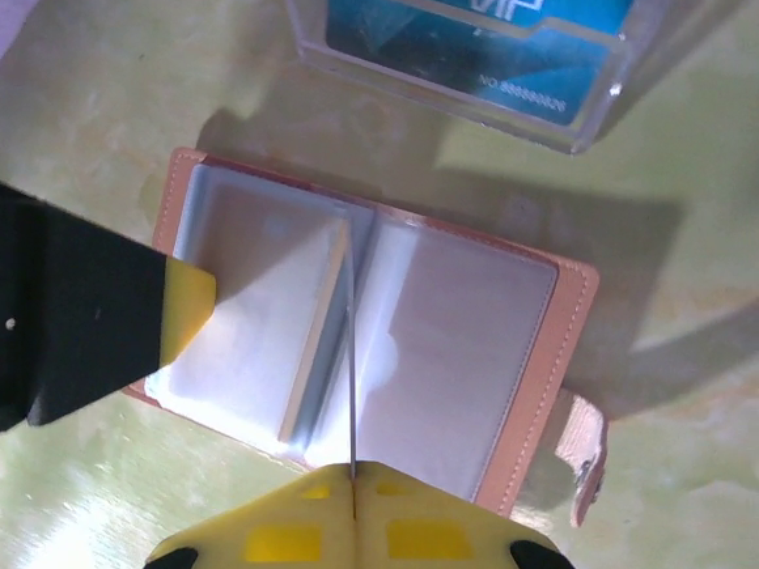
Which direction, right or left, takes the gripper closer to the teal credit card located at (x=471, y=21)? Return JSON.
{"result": "right"}
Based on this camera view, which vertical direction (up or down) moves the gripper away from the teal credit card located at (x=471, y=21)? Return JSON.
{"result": "down"}
